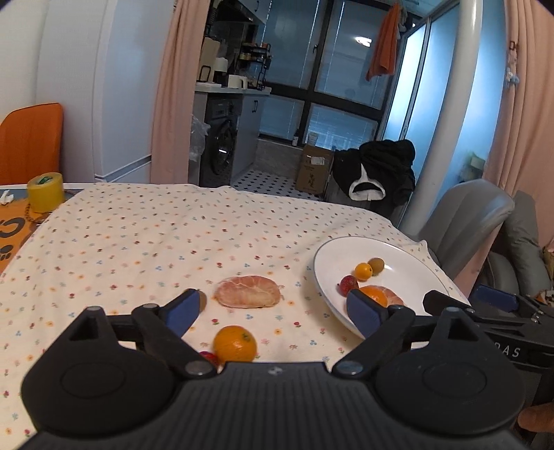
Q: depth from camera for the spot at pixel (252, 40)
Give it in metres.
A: 2.23
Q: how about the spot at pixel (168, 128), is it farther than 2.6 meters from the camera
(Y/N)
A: N
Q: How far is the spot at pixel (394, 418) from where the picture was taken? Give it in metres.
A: 0.04
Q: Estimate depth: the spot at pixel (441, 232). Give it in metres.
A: 1.07
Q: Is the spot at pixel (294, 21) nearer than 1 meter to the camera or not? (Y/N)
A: N
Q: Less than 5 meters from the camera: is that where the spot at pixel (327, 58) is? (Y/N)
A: Y
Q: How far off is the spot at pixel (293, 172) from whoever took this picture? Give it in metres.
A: 2.73
